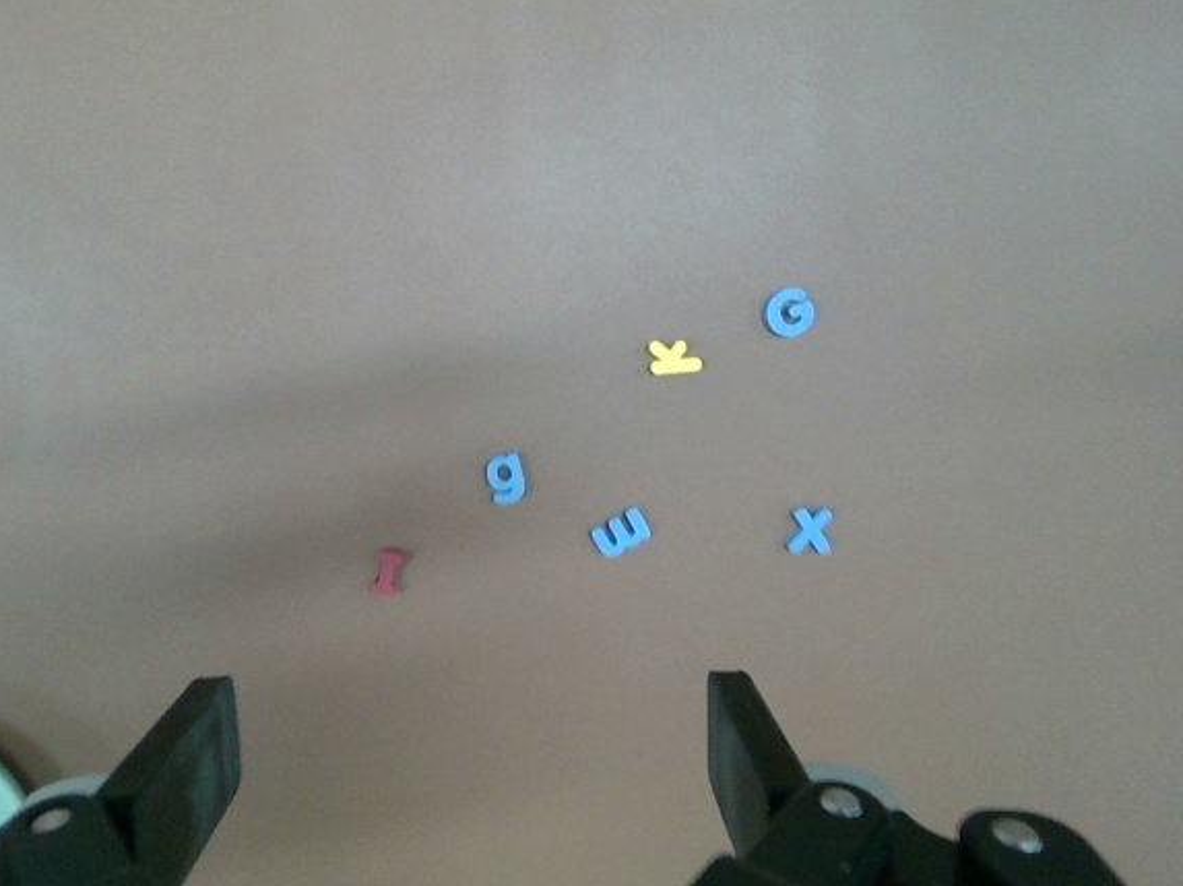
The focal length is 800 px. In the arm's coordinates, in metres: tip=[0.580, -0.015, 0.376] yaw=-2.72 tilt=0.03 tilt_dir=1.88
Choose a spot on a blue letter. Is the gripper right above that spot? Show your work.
Blue letter: at (506, 478)
Going straight down, the gripper lands at: (507, 403)
Gap right in the picture ≈ -0.001 m
Gap up in the picture ≈ -0.050 m
Picture right, in the arm's axes = (cos(yaw), sin(yaw)) = (cos(-2.72), sin(-2.72)) = (-0.912, -0.409)
Picture up, in the arm's axes = (-sin(yaw), cos(yaw)) = (0.409, -0.912)
Move = gap right × picture right + gap up × picture up = -0.001 × (-0.912, -0.409) + (-0.050) × (0.409, -0.912) = (-0.020, 0.046) m
Target = tip + move = (0.580, -0.015) + (-0.020, 0.046) = (0.560, 0.031) m
Length of the move = √((-0.020)² + 0.046²) = 0.050 m
Lined up (within 0.02 m)? 0.050 ≥ 0.02, so no
